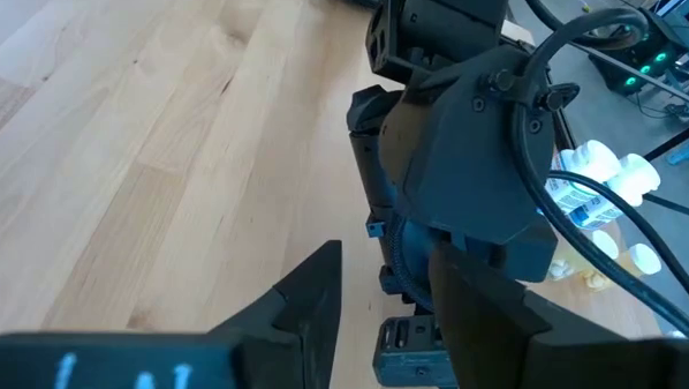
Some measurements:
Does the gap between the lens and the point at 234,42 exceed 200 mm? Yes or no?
yes

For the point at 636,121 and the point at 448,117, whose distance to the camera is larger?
Looking at the point at 636,121 and the point at 448,117, the one further back is the point at 636,121.

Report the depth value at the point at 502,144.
The distance from the camera to the point at 502,144 is 144 mm.

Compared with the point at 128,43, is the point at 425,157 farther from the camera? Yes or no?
no

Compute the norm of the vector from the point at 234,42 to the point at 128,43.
The 3D distance between the point at 234,42 and the point at 128,43 comes to 112 mm.

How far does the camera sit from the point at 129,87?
The point at 129,87 appears at a camera distance of 347 mm.

